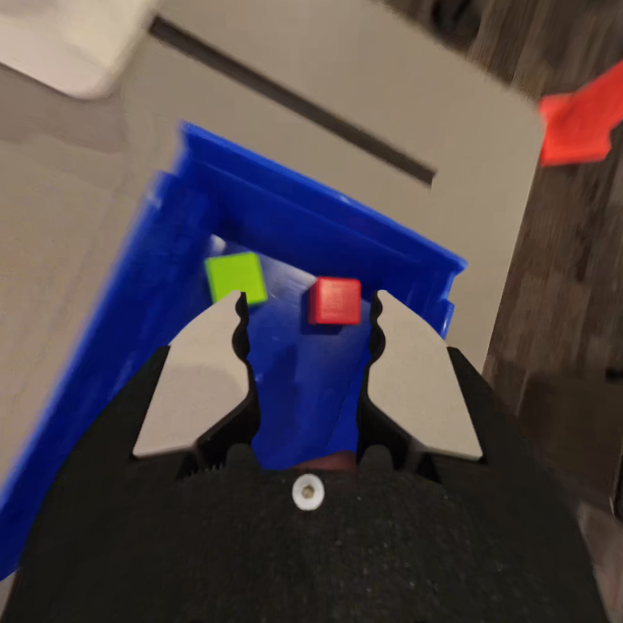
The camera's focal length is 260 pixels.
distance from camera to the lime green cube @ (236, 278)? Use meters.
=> About 0.215 meters
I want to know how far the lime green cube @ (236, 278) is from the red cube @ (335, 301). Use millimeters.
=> About 87 millimeters
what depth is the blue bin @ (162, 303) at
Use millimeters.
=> About 205 millimeters
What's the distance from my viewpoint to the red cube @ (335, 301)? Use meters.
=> About 0.230 meters
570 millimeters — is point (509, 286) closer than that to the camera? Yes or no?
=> No
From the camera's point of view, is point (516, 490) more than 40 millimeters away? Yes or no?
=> Yes
